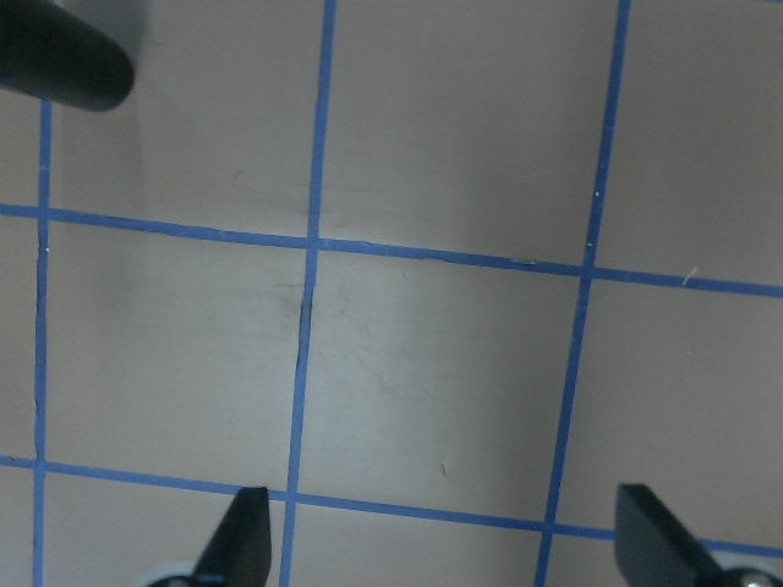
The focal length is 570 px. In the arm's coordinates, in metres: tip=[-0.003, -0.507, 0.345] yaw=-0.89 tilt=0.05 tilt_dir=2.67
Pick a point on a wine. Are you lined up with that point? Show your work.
Wine: at (55, 55)
Spot straight below the gripper: (425, 312)
Offset right in the picture ≈ -0.254 m
Offset up in the picture ≈ 0.194 m
Picture right, in the arm's axes = (cos(yaw), sin(yaw)) = (cos(-0.89), sin(-0.89)) = (0.629, -0.777)
Picture up, in the arm's axes = (-sin(yaw), cos(yaw)) = (0.777, 0.629)
Move = offset right × picture right + offset up × picture up = -0.254 × (0.629, -0.777) + 0.194 × (0.777, 0.629) = (-0.009, 0.319) m
Goal = tip + move = (-0.003, -0.507) + (-0.009, 0.319) = (-0.012, -0.188) m
Length of the move = √((-0.009)² + 0.319²) = 0.319 m
Lined up (within 0.02 m)? 0.319 ≥ 0.02, so no
